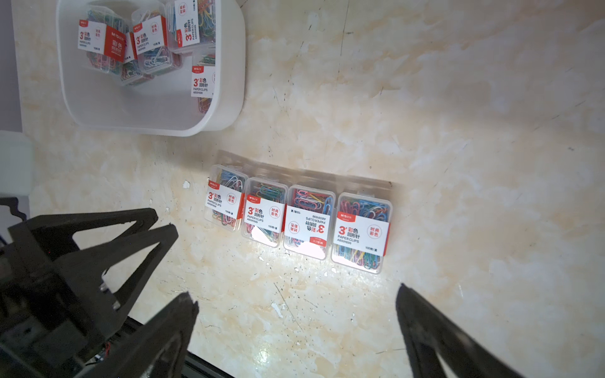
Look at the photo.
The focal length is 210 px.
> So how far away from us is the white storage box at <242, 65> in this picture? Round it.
~0.24 m
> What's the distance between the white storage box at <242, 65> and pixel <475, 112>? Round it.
~0.24 m
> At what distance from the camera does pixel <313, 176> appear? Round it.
~0.24 m
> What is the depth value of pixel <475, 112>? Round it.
~0.19 m
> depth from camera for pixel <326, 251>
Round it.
~0.23 m
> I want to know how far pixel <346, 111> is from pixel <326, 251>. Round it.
~0.14 m
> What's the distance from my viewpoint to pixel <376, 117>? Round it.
~0.22 m
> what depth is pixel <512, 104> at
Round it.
~0.18 m
